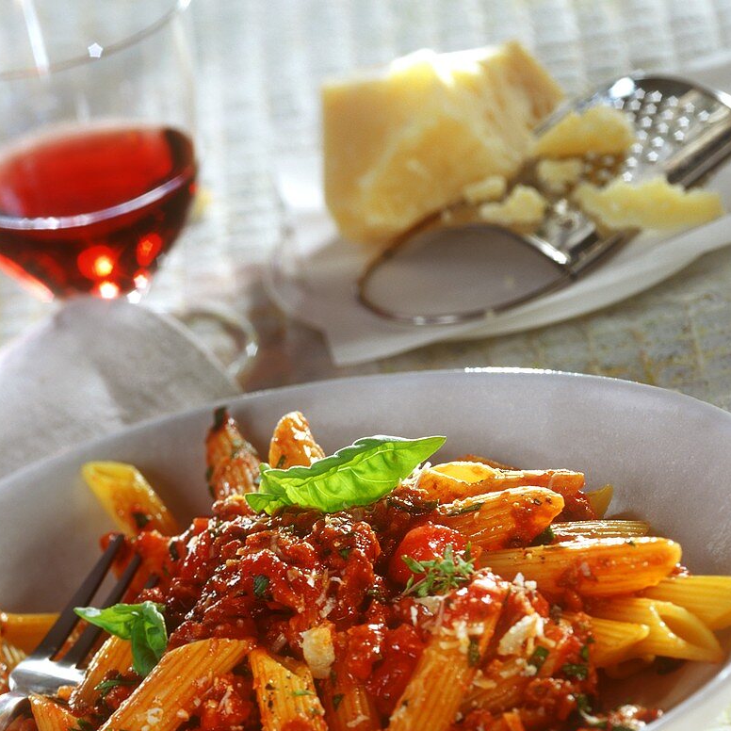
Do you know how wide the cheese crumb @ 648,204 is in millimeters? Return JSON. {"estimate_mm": 14}
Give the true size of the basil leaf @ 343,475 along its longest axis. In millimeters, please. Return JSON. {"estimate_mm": 45}
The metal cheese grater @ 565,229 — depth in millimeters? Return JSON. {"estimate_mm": 591}
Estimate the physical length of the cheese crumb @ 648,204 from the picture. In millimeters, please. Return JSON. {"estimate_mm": 43}
